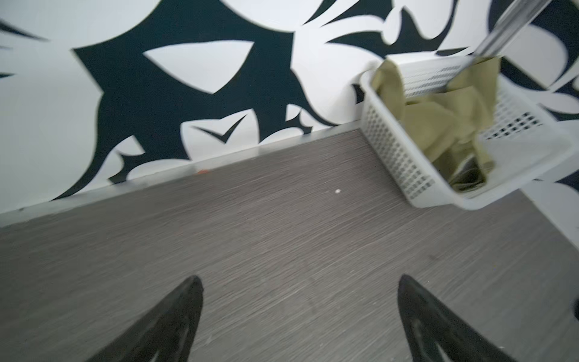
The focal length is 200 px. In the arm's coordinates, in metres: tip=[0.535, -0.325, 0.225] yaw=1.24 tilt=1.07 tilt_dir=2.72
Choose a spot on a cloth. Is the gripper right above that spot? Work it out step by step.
Cloth: pixel (443, 119)
Spot straight below the gripper: (269, 311)
Gap right in the picture ≈ 0.300 m
Gap up in the picture ≈ 0.277 m
Picture right, in the arm's axes = (cos(yaw), sin(yaw)) = (cos(1.24), sin(1.24)) = (0.325, 0.946)
Picture up, in the arm's axes = (-sin(yaw), cos(yaw)) = (-0.946, 0.325)
Move = gap right × picture right + gap up × picture up = 0.300 × (0.325, 0.946) + 0.277 × (-0.946, 0.325) = (-0.165, 0.374) m
Goal = tip + move = (0.535, -0.325) + (-0.165, 0.374) = (0.370, 0.049) m
Length of the move = √((-0.165)² + 0.374²) = 0.409 m
Lined up (within 0.02 m)? 0.409 ≥ 0.02, so no
